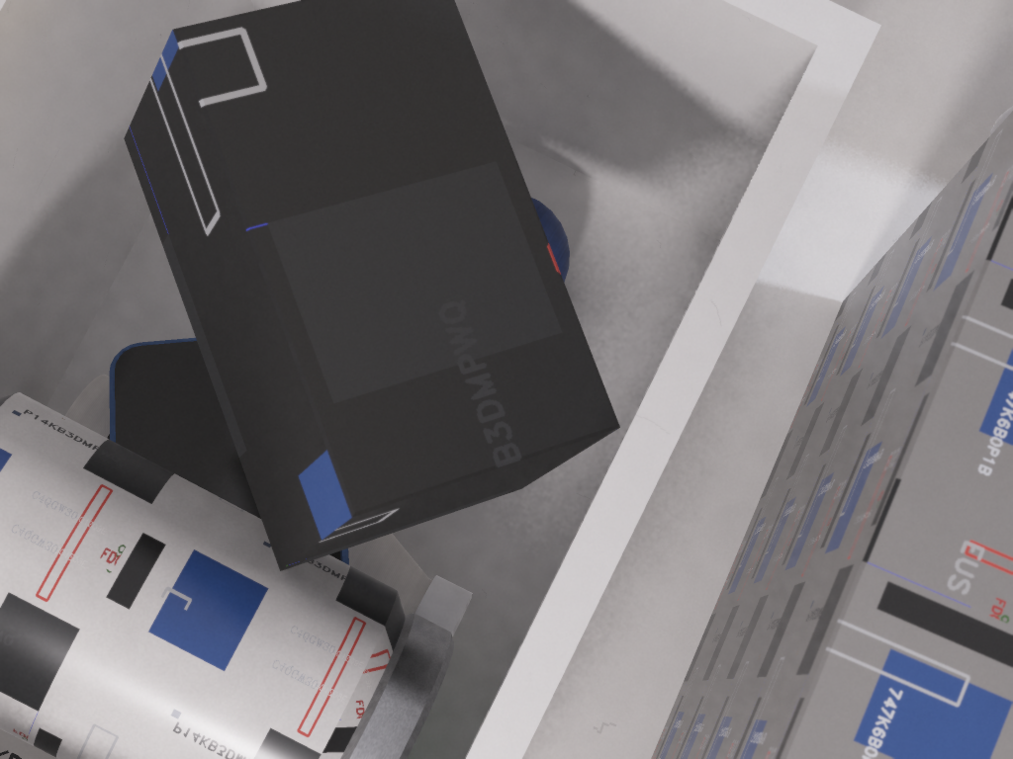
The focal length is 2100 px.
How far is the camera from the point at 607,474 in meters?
0.482

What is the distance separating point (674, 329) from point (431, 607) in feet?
0.427

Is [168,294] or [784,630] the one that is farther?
[168,294]

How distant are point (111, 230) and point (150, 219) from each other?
0.120ft

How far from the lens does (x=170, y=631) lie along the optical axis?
0.519 meters

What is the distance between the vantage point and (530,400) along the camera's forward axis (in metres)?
0.493

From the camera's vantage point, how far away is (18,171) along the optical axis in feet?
1.850

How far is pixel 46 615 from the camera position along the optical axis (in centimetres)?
51.6

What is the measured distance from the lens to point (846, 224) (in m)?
0.716

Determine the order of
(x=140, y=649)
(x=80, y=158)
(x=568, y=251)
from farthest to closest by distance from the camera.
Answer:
1. (x=568, y=251)
2. (x=80, y=158)
3. (x=140, y=649)

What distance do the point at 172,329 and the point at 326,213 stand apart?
231 mm

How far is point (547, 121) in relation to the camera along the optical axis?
0.674 metres

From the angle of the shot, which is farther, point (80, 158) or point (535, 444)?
point (80, 158)

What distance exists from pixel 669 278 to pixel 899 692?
0.319m

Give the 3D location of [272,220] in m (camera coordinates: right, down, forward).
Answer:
(-0.054, -0.037, 0.483)

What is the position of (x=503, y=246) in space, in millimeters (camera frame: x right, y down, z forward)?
(-1, -32, 500)

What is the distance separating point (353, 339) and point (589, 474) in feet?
0.757

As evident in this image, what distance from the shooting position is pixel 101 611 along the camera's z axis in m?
0.517

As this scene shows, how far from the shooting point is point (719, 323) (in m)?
0.488

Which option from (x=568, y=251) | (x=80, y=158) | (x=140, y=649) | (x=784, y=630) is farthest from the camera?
(x=568, y=251)

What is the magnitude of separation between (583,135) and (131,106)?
0.143 m

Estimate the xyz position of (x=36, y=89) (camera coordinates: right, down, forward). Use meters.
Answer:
(-0.123, -0.076, 0.547)
